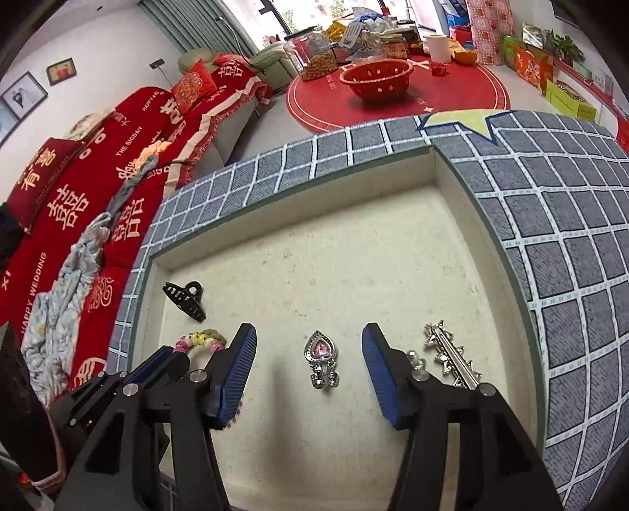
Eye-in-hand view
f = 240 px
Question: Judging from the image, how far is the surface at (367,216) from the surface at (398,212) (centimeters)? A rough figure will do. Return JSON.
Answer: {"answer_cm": 2}

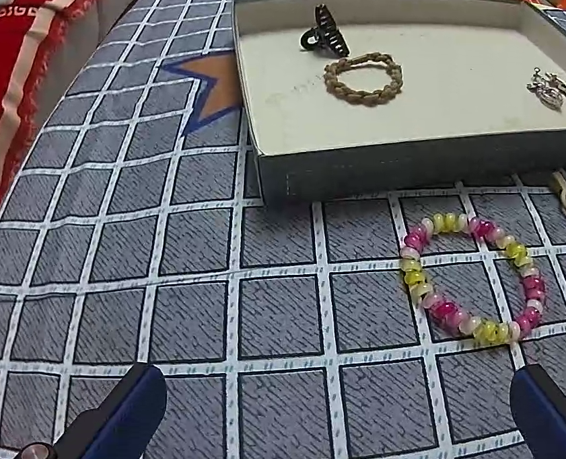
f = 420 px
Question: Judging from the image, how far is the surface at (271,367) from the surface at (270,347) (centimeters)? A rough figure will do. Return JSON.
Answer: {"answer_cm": 1}

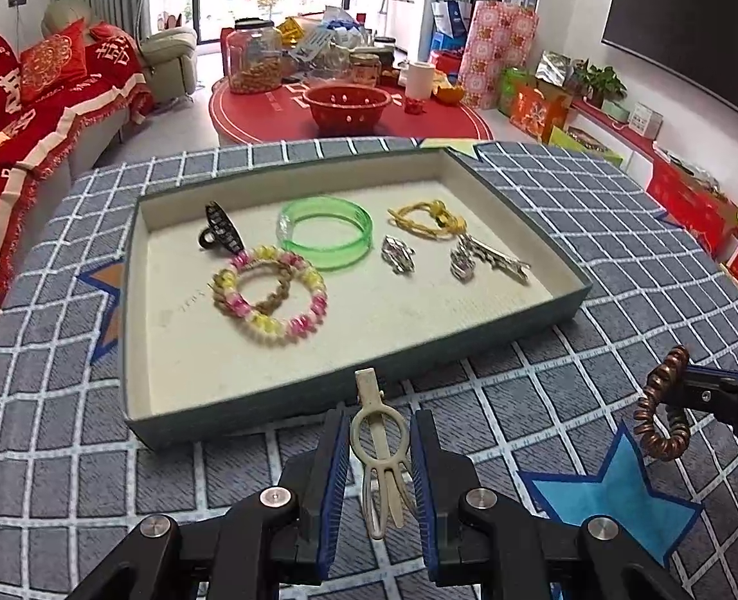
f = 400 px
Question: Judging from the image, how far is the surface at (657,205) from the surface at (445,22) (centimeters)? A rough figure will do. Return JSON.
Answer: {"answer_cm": 289}

